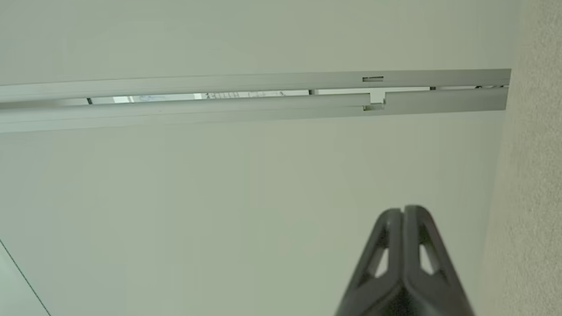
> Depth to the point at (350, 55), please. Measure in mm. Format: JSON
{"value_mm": 673}
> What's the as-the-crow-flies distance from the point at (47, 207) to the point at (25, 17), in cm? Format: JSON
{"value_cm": 32.5}
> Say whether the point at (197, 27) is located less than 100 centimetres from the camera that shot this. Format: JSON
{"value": true}
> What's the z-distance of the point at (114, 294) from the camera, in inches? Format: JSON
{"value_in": 37.3}
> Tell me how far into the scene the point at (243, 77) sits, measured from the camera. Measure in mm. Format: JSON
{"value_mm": 700}
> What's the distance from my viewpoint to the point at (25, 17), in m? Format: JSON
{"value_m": 0.697}
